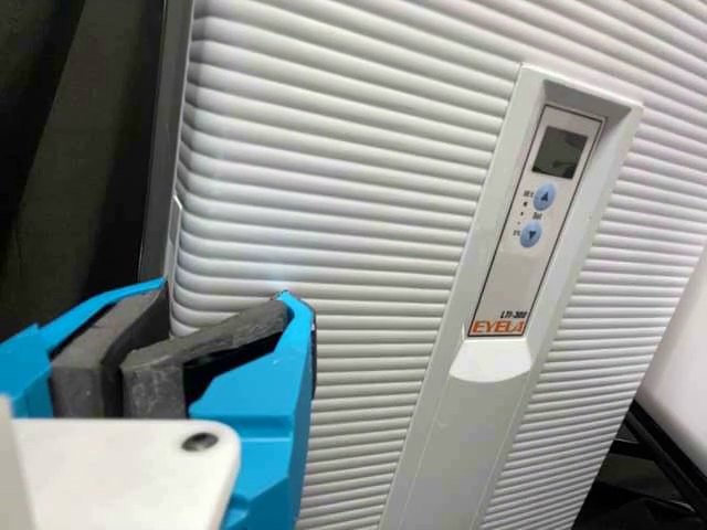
### How long would a straight line from the spot at pixel <254, 187> to the spot at pixel <404, 235> be? In cm, please.
about 6.4 cm

### How long would a straight line from the ribbed door at <343, 221> to the spot at pixel <410, 281> be? In cm, please.
about 4.3 cm

### How long would a straight line from the spot at pixel <365, 86> to the spot at pixel <316, 454> be? In cm, please.
about 15.8 cm

